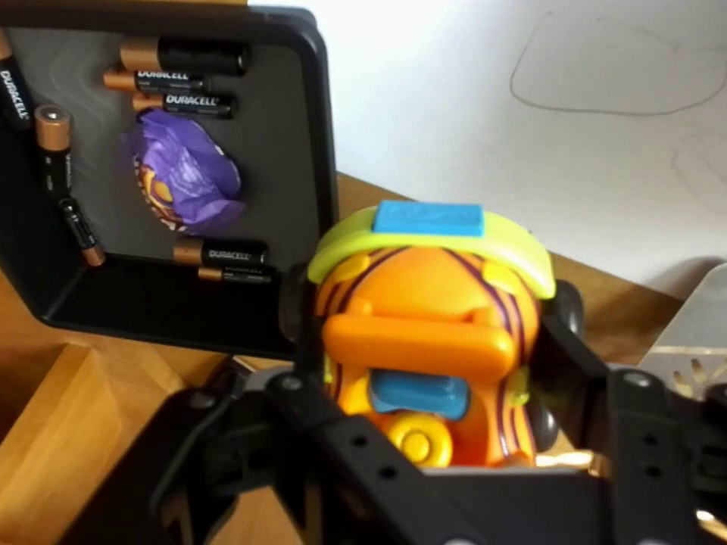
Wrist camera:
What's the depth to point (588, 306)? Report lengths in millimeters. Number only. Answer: 289
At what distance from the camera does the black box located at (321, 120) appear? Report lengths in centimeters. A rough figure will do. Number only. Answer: 19
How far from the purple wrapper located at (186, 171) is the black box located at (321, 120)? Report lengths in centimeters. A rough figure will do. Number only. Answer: 8
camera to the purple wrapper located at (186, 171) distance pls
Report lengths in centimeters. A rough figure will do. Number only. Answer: 24
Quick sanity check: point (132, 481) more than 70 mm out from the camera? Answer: Yes
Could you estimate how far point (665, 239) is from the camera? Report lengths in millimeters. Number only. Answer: 252
